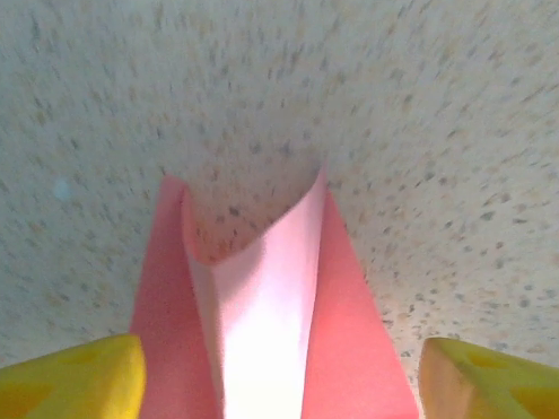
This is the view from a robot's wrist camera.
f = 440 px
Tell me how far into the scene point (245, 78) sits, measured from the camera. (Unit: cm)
17.9
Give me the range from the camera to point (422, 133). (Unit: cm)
17.2
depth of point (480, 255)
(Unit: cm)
16.7
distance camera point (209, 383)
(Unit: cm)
16.6
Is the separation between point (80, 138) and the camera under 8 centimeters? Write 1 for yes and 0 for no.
0
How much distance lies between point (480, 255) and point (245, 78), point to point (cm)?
11.5
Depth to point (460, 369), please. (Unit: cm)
7.8
